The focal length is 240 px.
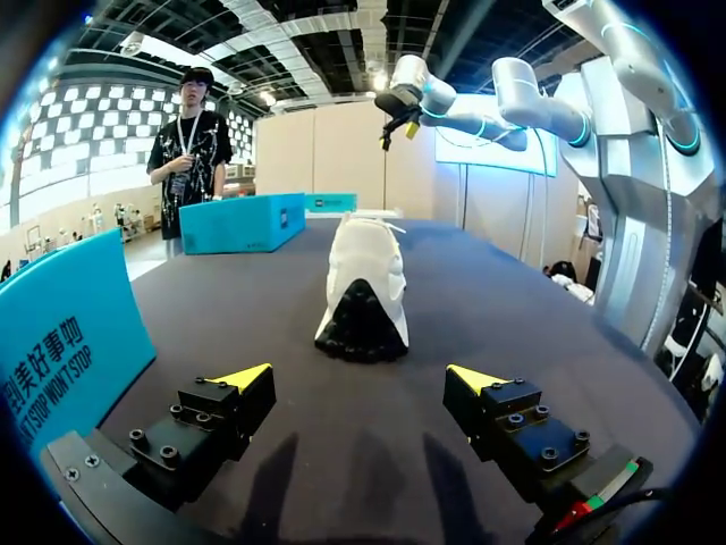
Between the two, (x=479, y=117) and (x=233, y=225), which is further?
(x=479, y=117)

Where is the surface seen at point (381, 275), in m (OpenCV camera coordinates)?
(0.017, -0.002, 0.191)

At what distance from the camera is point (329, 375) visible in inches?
7.64

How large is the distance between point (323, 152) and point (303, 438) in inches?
103.03

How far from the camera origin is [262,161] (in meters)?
2.475

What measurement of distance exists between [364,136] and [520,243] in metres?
2.011

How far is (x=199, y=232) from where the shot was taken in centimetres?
54.0

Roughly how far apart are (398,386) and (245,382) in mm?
136

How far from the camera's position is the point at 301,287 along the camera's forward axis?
1.217 ft

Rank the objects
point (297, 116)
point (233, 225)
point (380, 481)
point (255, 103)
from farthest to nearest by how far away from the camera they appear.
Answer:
point (255, 103), point (297, 116), point (233, 225), point (380, 481)

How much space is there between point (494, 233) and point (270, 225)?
2369 mm

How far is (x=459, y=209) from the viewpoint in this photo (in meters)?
2.194

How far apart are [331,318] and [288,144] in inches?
107.83

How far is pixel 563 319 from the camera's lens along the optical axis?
25.8 cm

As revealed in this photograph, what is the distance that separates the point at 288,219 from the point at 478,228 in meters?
2.154

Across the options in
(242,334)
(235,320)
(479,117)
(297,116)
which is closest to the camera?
(242,334)

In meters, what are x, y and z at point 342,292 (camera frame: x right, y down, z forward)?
(-0.015, 0.012, 0.196)

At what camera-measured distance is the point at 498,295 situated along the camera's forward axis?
34.3 cm

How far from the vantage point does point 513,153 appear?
1.416 metres

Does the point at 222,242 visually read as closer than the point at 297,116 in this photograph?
Yes

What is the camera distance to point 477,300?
33.0 centimetres

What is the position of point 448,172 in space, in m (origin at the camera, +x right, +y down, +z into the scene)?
(0.861, -1.039, 2.078)
